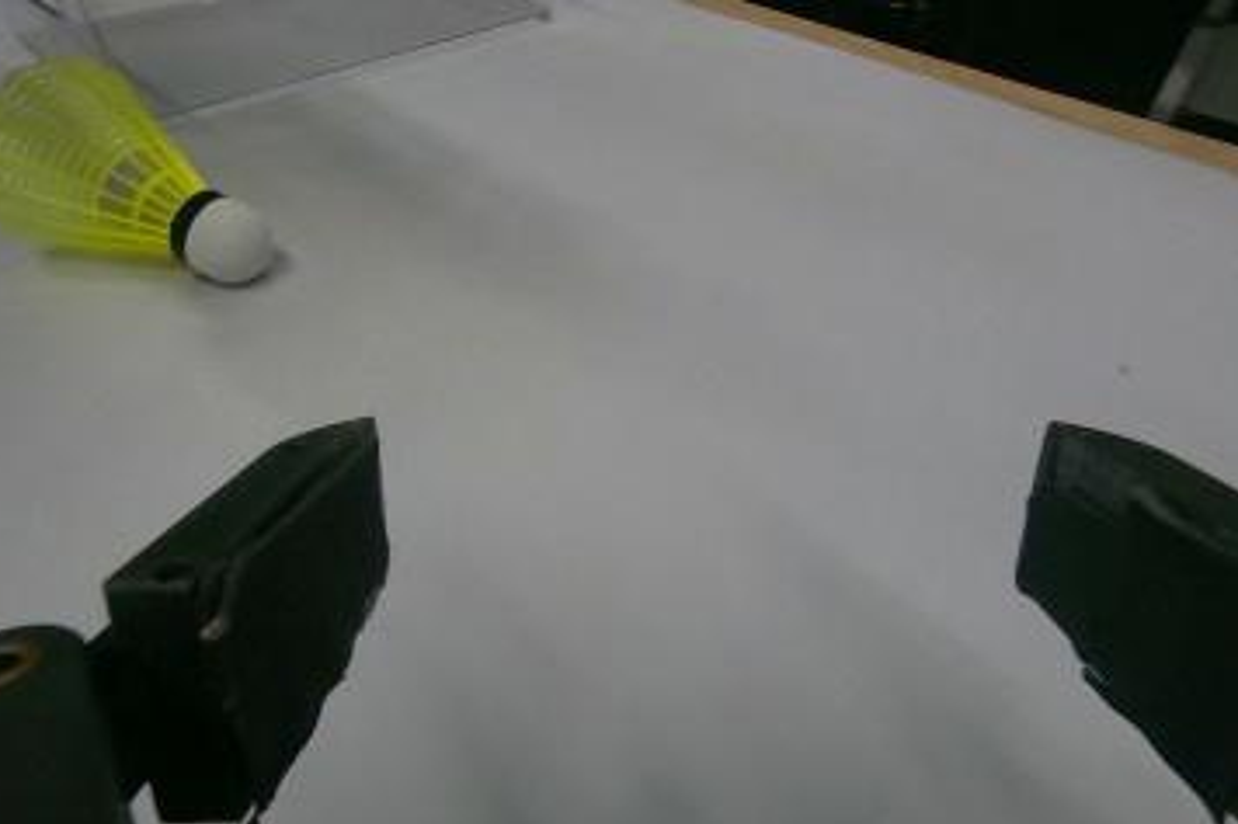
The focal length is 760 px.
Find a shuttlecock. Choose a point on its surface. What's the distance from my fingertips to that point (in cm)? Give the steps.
Where the fingertips would meet: pixel (683, 474), depth ≈ 11.2 cm
Shuttlecock: pixel (99, 165), depth ≈ 23.4 cm
Ahead = object depth − fingertip depth = 23.4 − 11.2 = 12.2 cm
Right of the fingertips ≈ -17.3 cm
Down from the fingertips ≈ -8.8 cm
Total distance = √(ahead² + right² + down²) = √(12.2² + (-17.3)² + (-8.8)²) = 22.9 cm
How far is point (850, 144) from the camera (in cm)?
34.1
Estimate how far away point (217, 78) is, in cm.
36.9
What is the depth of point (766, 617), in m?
0.169
